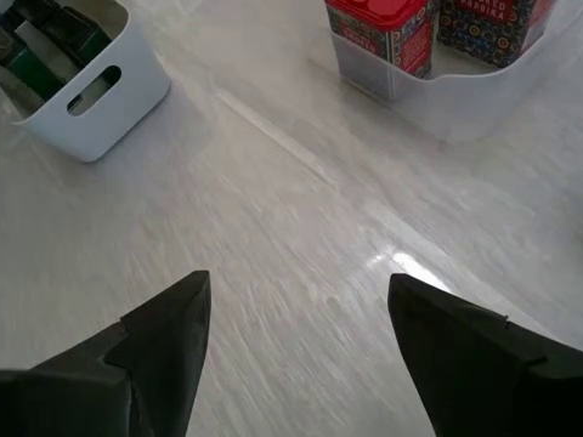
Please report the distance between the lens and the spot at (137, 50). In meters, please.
0.337 meters

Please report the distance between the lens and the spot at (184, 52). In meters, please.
0.427 meters

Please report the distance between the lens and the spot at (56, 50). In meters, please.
0.370 meters

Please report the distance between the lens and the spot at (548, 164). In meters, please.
0.275 meters

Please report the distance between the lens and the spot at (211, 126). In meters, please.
0.372 meters

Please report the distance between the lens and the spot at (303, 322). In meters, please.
0.277 meters

